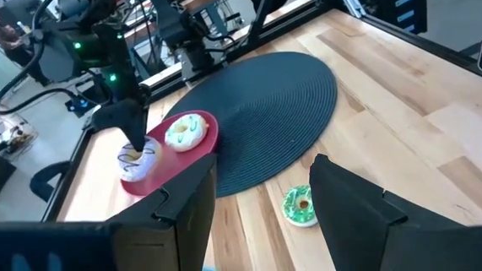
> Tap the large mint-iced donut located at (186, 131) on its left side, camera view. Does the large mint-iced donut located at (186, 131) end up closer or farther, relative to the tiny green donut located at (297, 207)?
Closer
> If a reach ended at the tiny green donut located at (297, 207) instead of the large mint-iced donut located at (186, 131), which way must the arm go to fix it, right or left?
Left
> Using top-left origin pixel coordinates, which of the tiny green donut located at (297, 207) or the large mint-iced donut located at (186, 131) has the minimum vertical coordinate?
The large mint-iced donut
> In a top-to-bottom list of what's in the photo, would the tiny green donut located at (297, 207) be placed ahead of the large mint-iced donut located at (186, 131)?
No
